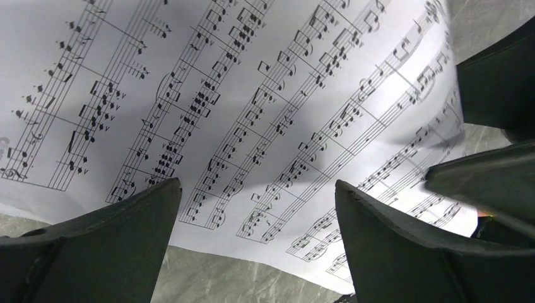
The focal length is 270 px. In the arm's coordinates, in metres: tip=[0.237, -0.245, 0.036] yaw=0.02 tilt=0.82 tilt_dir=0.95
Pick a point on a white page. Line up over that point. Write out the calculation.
White page: at (258, 98)
Going straight down, the gripper lands at: (241, 175)
Gap right in the picture: about 0.005 m
Gap up in the picture: about 0.047 m
Picture right, in the arm's axes = (cos(yaw), sin(yaw)) = (cos(0.02), sin(0.02)) = (1.000, 0.020)
Picture up, in the arm's axes = (-sin(yaw), cos(yaw)) = (-0.020, 1.000)
Move = gap right * picture right + gap up * picture up = 0.005 * (1.000, 0.020) + 0.047 * (-0.020, 1.000) = (0.004, 0.047) m
Target = tip + move = (0.237, -0.245) + (0.004, 0.047) = (0.241, -0.198) m
Distance to move = sqrt(0.004^2 + 0.047^2) = 0.047 m
Lined up before moving (within 0.02 m)? 0.047 >= 0.02, so no
